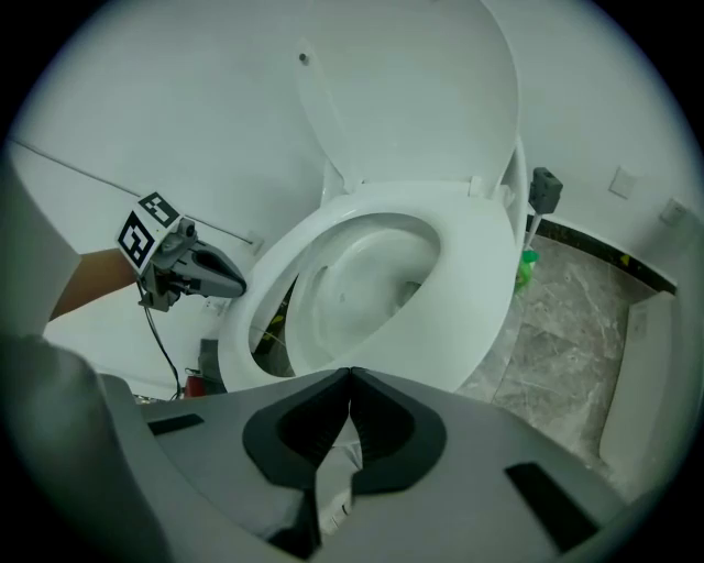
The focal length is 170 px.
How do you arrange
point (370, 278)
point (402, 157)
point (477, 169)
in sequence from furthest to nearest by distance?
point (370, 278) > point (402, 157) > point (477, 169)

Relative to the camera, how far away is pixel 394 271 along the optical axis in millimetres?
450

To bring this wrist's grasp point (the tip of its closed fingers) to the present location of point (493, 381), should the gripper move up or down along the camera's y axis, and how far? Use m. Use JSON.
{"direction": "down", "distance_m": 0.243}

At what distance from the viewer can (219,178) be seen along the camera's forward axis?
495mm

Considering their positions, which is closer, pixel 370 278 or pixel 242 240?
pixel 370 278

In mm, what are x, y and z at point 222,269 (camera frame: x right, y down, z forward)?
(-204, -23, 224)

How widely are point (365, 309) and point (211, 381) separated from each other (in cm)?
64.1

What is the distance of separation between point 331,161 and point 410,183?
195 mm

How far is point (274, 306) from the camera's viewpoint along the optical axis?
85.3 centimetres

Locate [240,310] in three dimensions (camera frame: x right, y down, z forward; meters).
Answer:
(-0.172, 0.040, 0.227)

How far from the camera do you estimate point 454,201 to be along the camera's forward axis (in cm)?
21.3

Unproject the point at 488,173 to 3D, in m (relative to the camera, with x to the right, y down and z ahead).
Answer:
(0.201, -0.164, 0.176)

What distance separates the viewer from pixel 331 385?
0.258ft

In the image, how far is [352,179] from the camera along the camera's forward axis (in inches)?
13.70

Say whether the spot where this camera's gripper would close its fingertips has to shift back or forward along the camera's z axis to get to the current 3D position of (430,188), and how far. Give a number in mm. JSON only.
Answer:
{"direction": "forward", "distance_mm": 137}

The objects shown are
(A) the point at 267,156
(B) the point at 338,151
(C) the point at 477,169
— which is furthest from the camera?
(A) the point at 267,156

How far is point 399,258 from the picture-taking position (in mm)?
412

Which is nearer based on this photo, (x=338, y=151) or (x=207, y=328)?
(x=338, y=151)

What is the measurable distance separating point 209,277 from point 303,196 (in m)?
0.765

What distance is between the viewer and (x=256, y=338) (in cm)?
81.7

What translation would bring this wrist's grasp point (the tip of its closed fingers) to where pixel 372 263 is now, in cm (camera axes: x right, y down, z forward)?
(5.7, -10.6, 30.6)

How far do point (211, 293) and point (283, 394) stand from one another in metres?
0.200

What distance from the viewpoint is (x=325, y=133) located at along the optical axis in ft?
0.918

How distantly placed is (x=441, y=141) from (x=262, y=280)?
14.11 inches

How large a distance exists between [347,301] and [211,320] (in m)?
0.691

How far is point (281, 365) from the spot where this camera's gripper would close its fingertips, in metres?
0.920
